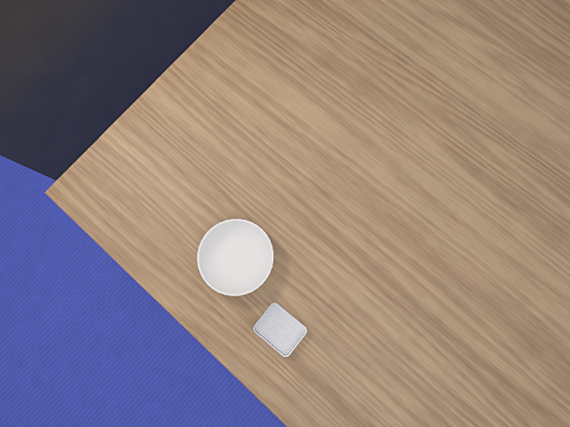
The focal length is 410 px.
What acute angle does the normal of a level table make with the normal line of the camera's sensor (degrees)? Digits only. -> 11
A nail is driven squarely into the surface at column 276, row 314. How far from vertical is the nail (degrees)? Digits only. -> 0
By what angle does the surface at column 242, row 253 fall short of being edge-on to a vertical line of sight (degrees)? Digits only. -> 90
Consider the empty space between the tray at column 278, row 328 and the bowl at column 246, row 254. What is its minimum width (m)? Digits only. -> 0.043
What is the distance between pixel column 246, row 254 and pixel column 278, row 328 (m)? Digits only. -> 0.146
